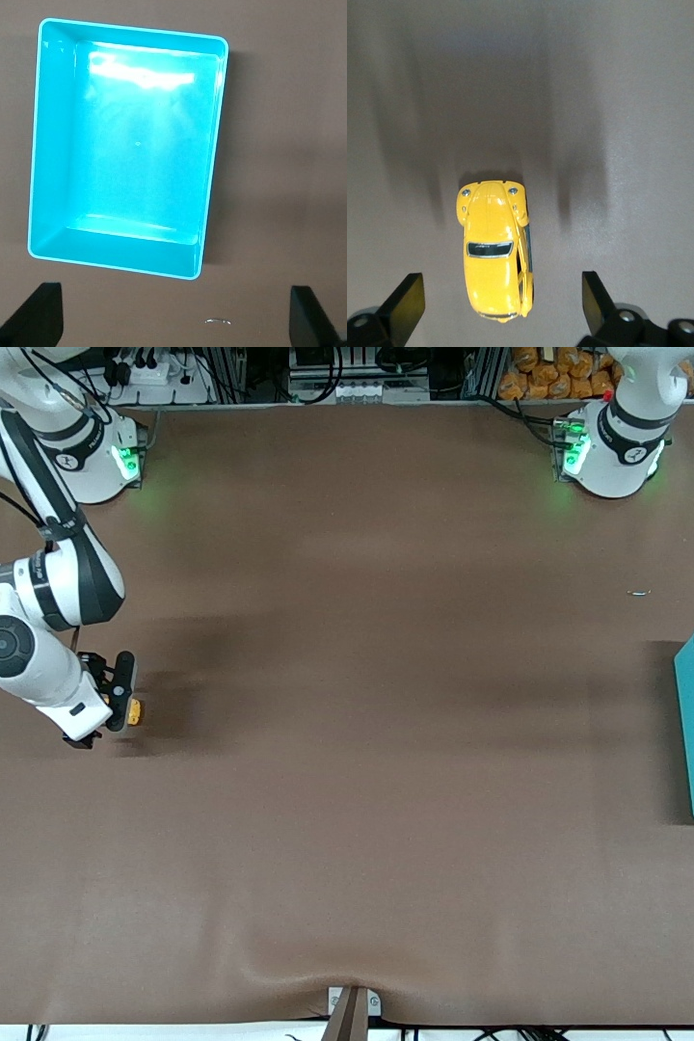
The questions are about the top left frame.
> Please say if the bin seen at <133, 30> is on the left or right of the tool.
left
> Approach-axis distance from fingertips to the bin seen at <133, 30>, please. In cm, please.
33
